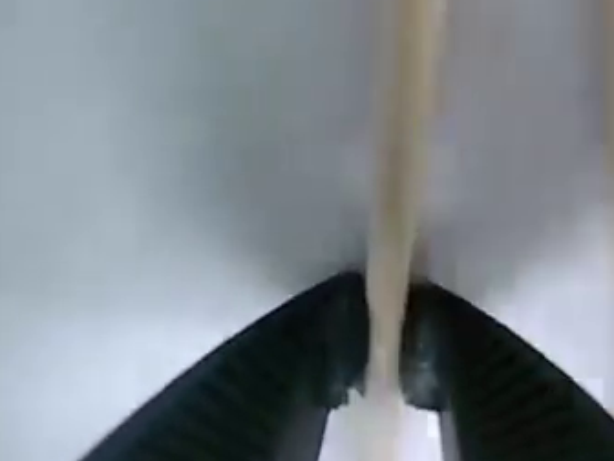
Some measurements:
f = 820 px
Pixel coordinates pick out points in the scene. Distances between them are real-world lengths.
[request] Measure point (74, 253) to point (17, 363), straight line.
[reply] 2.2 cm.
[request] What distance is point (17, 363) from the camera at?
[reply] 14.7 cm.
[request] Estimate the real-world distance between point (75, 121) and point (4, 414).
[reply] 5.4 cm.
[request] i need the depth for point (75, 121)
[reply] 12.9 cm.
[request] Estimate the camera's range to point (571, 229).
[reply] 13.8 cm.
[request] Estimate the distance from the camera to point (148, 28).
[reply] 12.2 cm.
